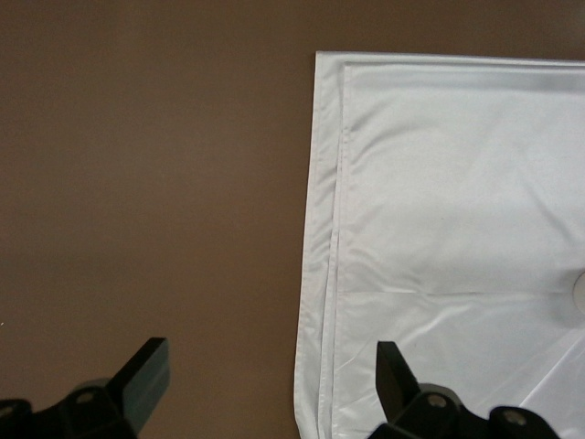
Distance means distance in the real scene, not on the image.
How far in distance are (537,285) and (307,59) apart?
508 mm

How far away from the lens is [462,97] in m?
0.530

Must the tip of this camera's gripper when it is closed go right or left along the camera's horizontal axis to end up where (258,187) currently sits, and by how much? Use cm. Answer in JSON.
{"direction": "left", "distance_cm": 4.8}

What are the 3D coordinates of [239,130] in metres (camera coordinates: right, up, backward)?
(-0.088, 0.145, -0.552)

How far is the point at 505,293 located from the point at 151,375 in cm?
58.5

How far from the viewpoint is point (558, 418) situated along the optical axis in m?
0.587

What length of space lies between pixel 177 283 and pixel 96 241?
151 millimetres

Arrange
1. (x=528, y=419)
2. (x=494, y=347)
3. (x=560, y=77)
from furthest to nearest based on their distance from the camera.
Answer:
1. (x=494, y=347)
2. (x=560, y=77)
3. (x=528, y=419)

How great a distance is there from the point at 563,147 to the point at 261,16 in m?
0.499

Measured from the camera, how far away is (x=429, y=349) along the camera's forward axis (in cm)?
57.9

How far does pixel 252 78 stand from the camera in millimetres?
542

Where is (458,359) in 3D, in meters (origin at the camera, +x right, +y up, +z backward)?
(0.269, -0.225, -0.580)

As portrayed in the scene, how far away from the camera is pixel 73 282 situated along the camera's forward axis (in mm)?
589

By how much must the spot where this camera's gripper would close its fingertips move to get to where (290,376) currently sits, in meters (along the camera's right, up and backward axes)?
(0.002, -0.195, -0.430)

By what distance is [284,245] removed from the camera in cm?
56.9

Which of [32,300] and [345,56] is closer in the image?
[345,56]

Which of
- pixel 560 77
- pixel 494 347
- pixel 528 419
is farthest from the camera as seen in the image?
pixel 494 347

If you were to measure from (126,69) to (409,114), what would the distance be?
1.453 feet

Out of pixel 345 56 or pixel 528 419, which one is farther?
pixel 345 56

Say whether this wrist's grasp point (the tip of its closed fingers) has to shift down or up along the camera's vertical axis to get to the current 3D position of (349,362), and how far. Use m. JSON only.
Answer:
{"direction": "down", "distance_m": 0.168}

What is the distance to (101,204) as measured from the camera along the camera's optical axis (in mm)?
572

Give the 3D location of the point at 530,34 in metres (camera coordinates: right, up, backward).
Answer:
(0.347, 0.279, -0.519)

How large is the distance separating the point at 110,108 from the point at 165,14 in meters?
0.168

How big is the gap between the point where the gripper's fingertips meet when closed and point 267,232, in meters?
0.408

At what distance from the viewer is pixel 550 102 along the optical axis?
1.730 ft

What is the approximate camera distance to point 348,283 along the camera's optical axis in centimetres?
57.0
